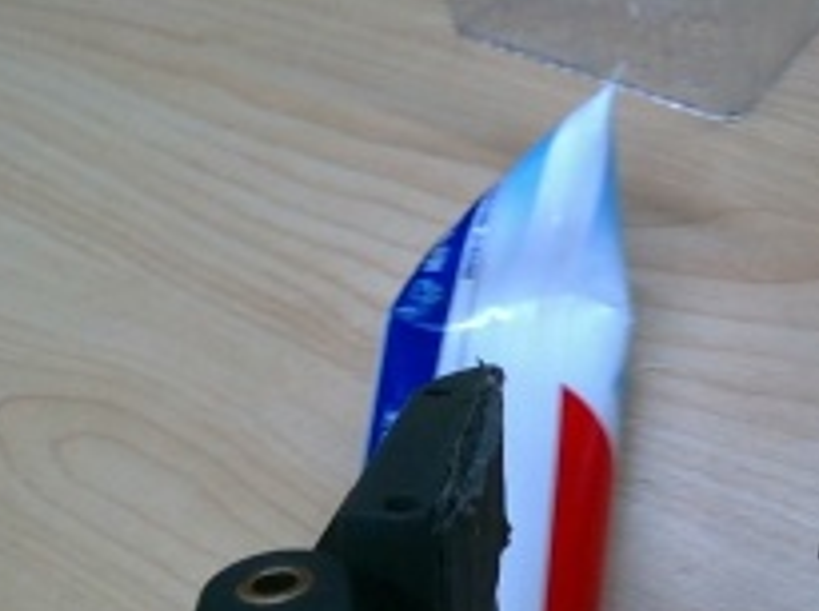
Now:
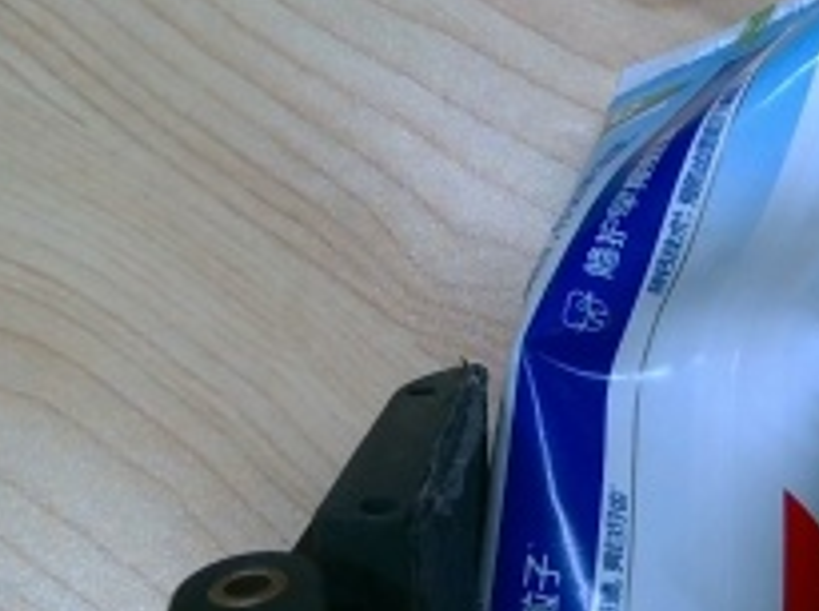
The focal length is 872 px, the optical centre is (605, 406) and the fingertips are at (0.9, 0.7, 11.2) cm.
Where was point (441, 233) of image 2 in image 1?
[370, 311]
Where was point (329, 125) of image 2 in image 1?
[299, 261]
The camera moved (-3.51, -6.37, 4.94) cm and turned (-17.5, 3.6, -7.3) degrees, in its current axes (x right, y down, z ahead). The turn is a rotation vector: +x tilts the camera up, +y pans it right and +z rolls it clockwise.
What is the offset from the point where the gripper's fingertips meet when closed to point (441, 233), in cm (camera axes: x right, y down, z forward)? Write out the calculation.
Same point in image 1: (370, 311)
Lens distortion: small
Without the rotation = (370, 311) rotated by (17.5, -3.6, 7.3) degrees = (319, -19)
Parallax in y = -19 - 233 = -252 px
Pixels from centre = -19 - 406 = -425 px
Depth = (focal length * move down - pixels from centre * move ahead) / parallax = (872 * (-6.37) - (-425) * 4.94) / (-252) = (-5554.64 - (-2099.5)) / (-252) = -3455.14 / (-252) = 13.7 cm
Right of the camera = (x - centre x) * depth / focal length = (441 - 605) * 13.7 / 872 = -2.6 cm
Down from the camera = (y - centre y) * depth / focal length = (233 - 406) * 13.7 / 872 = -2.7 cm
Offset = (right, down, depth) - fingertips = (-2.6, -2.7, 13.7) - (0.9, 0.7, 11.2) = (-3.5, -3.4, 2.5) cm
Would the fingertips close on that exact spot? no
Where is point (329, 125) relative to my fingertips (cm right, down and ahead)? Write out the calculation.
Same point in image 1: (299, 261)
Lens distortion: small
Without the rotation = (299, 261) rotated by (17.5, -3.6, 7.3) degrees = (239, -94)
Parallax in y = -94 - 125 = -219 px
Pixels from centre = -94 - 406 = -500 px
Depth = (focal length * move down - pixels from centre * move ahead) / parallax = (872 * (-6.37) - (-500) * 4.94) / (-219) = (-5554.64 - (-2470)) / (-219) = -3084.64 / (-219) = 14.1 cm
Right of the camera = (x - centre x) * depth / focal length = (329 - 605) * 14.1 / 872 = -4.5 cm
Down from the camera = (y - centre y) * depth / focal length = (125 - 406) * 14.1 / 872 = -4.5 cm
Offset = (right, down, depth) - fingertips = (-4.5, -4.5, 14.1) - (0.9, 0.7, 11.2) = (-5.4, -5.2, 2.9) cm
Would the fingertips close on that exact spot? no
